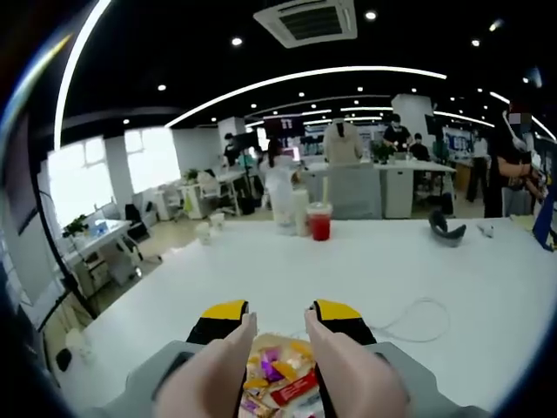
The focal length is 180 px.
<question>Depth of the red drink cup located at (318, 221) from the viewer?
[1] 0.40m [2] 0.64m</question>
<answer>2</answer>
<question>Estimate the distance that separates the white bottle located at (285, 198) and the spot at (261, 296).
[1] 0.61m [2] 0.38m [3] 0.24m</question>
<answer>2</answer>
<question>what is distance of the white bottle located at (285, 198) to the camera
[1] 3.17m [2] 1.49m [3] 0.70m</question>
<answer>3</answer>
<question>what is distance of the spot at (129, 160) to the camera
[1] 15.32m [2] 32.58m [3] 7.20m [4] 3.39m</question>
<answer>4</answer>
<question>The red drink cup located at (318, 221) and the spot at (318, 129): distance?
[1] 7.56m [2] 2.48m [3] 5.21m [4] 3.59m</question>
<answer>3</answer>
